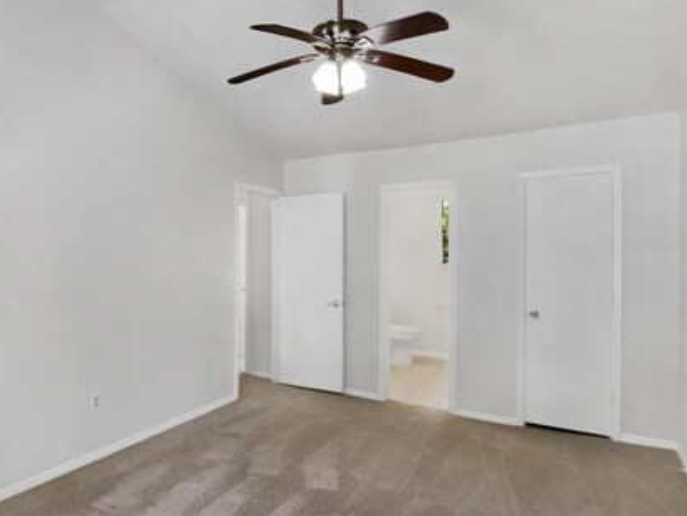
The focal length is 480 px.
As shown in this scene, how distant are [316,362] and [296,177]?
76.6 inches

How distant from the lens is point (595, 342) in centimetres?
400

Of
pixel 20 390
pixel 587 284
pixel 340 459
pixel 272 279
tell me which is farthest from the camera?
pixel 272 279

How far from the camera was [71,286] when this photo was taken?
2.86 metres

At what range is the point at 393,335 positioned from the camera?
6209 millimetres

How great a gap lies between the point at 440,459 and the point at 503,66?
2654 millimetres

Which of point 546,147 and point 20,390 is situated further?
point 546,147

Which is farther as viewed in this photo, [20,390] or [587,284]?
[587,284]

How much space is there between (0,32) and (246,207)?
10.4ft

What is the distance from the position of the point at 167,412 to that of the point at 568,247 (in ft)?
11.2

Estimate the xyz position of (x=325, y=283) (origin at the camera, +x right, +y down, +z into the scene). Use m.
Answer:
(-0.22, 0.26, 4.89)

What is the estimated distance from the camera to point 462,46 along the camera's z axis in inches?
126

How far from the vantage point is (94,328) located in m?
3.02

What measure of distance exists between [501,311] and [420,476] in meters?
1.67

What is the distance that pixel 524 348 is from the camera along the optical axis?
4.18 m

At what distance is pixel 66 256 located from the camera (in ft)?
9.29

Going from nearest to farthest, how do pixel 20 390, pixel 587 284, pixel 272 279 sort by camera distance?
1. pixel 20 390
2. pixel 587 284
3. pixel 272 279

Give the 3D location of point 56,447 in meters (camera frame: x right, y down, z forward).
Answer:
(-1.81, 1.19, 2.76)

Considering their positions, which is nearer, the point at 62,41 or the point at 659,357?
the point at 62,41

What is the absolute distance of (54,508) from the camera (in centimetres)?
240

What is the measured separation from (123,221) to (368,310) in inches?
97.3

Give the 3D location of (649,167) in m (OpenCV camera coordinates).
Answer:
(2.18, -0.65, 3.92)

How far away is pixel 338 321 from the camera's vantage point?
15.8 feet
